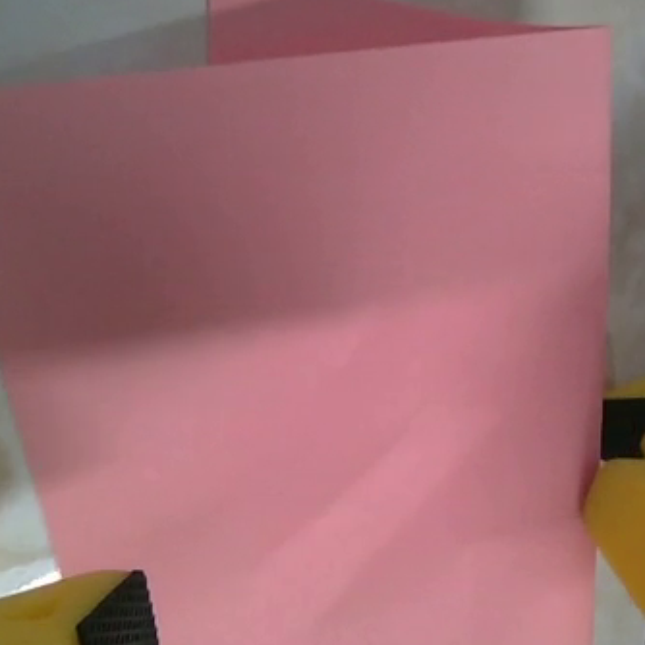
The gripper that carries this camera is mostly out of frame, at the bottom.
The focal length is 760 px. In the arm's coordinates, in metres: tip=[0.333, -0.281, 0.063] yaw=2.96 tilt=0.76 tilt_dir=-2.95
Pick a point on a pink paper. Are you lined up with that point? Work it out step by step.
Pink paper: pixel (290, 290)
Going straight down, the gripper lands at: (222, 500)
Error right in the picture ≈ 0.013 m
Error up in the picture ≈ 0.035 m
Picture right, in the arm's axes = (cos(yaw), sin(yaw)) = (cos(2.96), sin(2.96)) = (-0.984, 0.181)
Picture up, in the arm's axes = (-sin(yaw), cos(yaw)) = (-0.181, -0.984)
Move = error right × picture right + error up × picture up = 0.013 × (-0.984, 0.181) + 0.035 × (-0.181, -0.984) = (-0.019, -0.032) m
Target = tip + move = (0.333, -0.281) + (-0.019, -0.032) = (0.314, -0.313) m
Length of the move = √((-0.019)² + (-0.032)²) = 0.037 m
Lined up (within 0.02 m)? 0.037 ≥ 0.02, so no
